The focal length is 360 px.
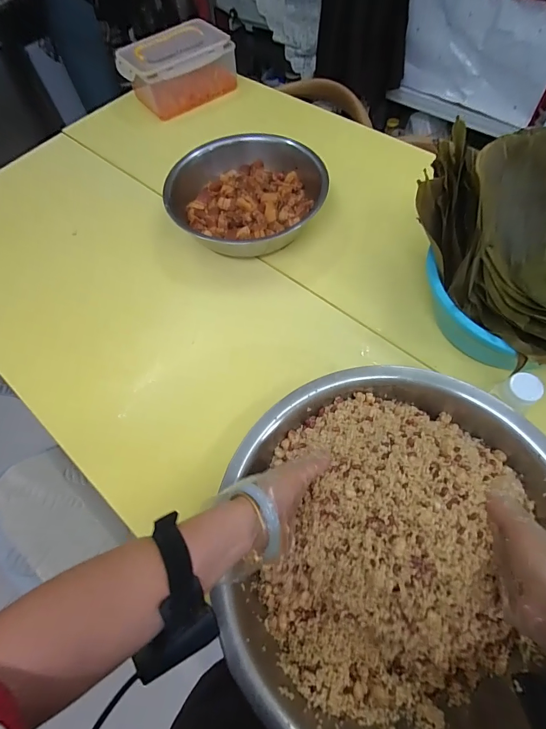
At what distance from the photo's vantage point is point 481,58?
1.266 meters

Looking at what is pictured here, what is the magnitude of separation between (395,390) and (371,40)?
1.520 m

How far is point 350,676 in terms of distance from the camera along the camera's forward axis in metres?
0.395

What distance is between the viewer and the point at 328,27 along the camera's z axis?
1334 millimetres

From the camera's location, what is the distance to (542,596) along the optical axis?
12.30 inches

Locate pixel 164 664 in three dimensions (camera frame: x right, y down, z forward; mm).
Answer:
(-89, 247, 299)

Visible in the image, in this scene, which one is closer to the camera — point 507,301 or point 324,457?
point 324,457

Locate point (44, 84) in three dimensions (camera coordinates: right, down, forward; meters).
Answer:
(-1.092, -1.336, 1.734)

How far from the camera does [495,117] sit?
1.344 metres

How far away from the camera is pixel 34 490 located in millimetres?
578

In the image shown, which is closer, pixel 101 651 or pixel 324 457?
pixel 101 651

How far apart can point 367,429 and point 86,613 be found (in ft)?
1.054

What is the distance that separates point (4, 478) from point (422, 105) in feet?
6.036

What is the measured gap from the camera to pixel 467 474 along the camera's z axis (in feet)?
1.295

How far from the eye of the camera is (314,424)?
1.591 ft

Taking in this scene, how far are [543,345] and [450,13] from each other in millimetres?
1443

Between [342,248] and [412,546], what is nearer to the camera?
[412,546]

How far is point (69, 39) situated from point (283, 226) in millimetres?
1421

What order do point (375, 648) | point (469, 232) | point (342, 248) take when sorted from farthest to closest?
point (342, 248) → point (469, 232) → point (375, 648)

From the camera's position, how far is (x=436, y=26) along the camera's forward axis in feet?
4.253

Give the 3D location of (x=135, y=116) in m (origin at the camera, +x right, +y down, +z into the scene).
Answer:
(-0.404, -0.724, 1.062)

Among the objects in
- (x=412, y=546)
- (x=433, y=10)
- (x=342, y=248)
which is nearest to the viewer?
(x=412, y=546)

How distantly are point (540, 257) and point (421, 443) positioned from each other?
0.398 m
